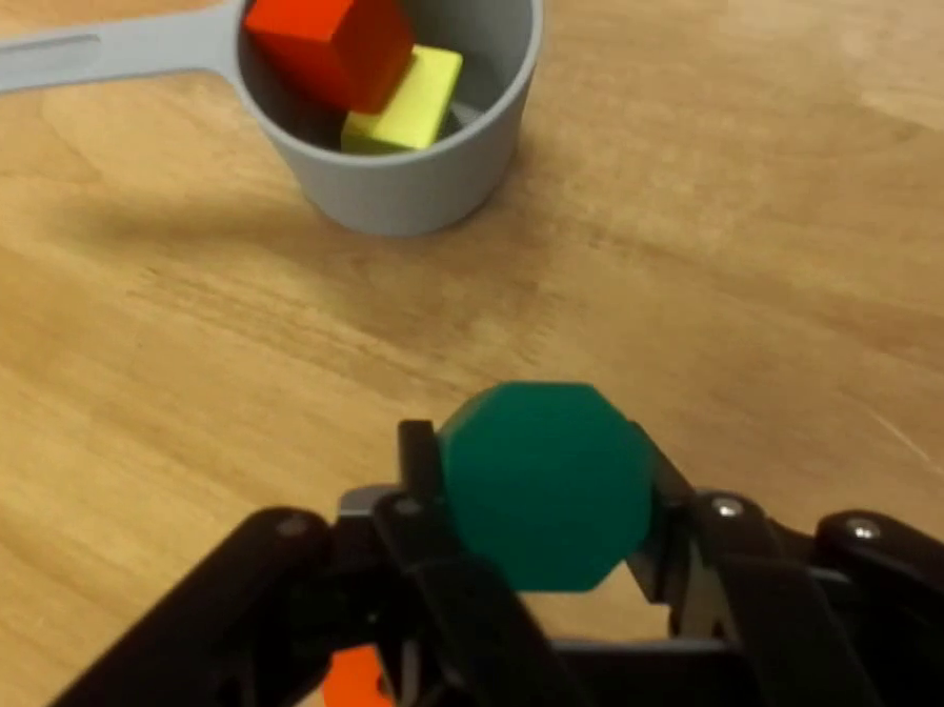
Using a heat-style depth colormap where near is light and far is dark, would the measuring cup or the green block at pixel (545, 456) be the lighter patch? Answer the green block at pixel (545, 456) or the measuring cup.
Answer:
the green block
Under the rule 'ignore the orange block at pixel (335, 43) unless it is the nearer of it and the green block at pixel (545, 456) to the lens', is the orange block at pixel (335, 43) ignored?
Answer:
yes
Spin the picture half a turn in its own plane. Which side of the green block at pixel (545, 456) is the yellow block at pixel (400, 129) on then, right or left?
Answer:
right
